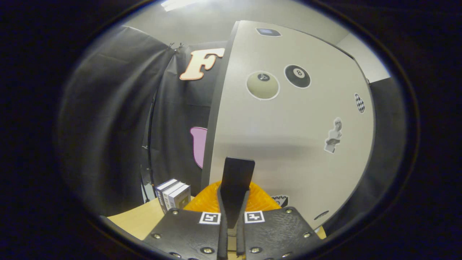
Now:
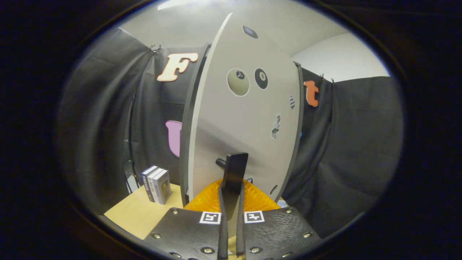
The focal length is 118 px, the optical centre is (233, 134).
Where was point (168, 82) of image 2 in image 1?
[193, 81]
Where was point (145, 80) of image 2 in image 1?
[166, 80]
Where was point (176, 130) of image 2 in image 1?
[201, 138]
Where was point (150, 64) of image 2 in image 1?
[172, 62]
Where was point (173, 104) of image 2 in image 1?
[198, 107]
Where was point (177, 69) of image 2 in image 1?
[203, 66]
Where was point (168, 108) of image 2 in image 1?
[192, 111]
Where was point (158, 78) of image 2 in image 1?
[181, 77]
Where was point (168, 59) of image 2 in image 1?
[191, 56]
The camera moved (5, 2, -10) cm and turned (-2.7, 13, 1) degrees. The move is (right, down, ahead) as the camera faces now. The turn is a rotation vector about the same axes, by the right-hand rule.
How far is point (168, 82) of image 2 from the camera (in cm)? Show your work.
In image 1: (193, 81)
Lens distortion: too large to triangulate
Depth by eye: about 63.8 cm
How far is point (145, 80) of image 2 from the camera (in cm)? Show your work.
In image 1: (166, 80)
Lens distortion: too large to triangulate
Depth by eye: about 60.3 cm
